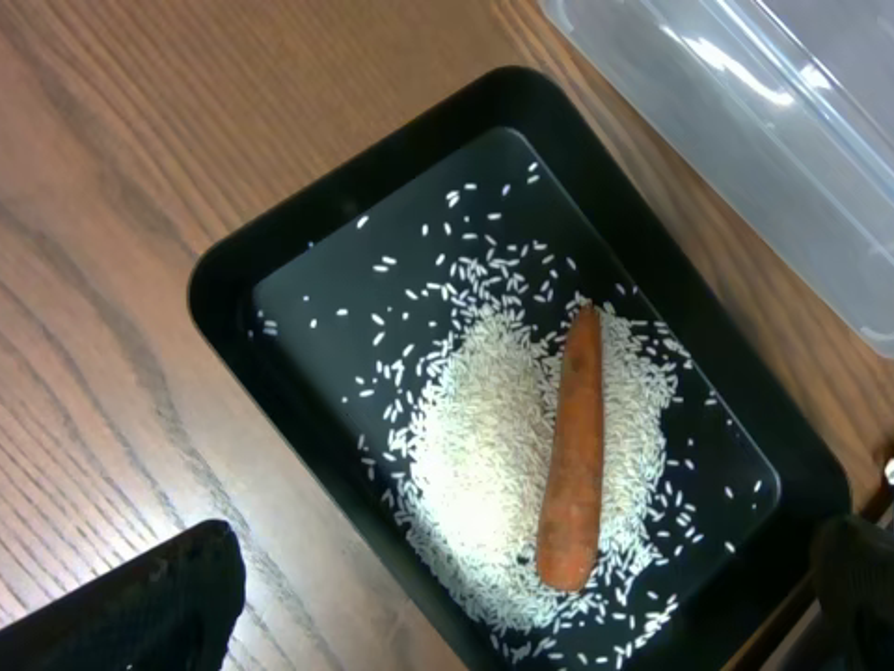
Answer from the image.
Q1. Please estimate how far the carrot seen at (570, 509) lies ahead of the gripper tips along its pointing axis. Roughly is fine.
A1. The carrot seen at (570, 509) is 13 cm ahead.

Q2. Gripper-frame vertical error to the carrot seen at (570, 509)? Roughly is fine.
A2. Shift 11 cm down.

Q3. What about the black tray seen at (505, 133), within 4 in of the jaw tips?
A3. No.

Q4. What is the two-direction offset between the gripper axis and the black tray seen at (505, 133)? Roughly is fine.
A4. Shift 1 cm left and 3 cm up.

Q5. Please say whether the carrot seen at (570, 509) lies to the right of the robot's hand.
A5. Yes.

